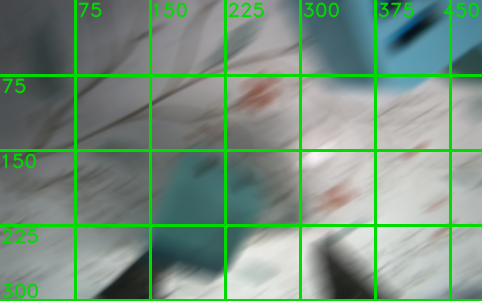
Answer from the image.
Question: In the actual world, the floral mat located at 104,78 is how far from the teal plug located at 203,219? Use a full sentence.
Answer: The real-world distance between the floral mat located at 104,78 and the teal plug located at 203,219 is approximately 7.0 cm.

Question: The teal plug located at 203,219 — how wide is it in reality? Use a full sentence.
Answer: Width-wise, the teal plug located at 203,219 comes in at 3.8 cm.

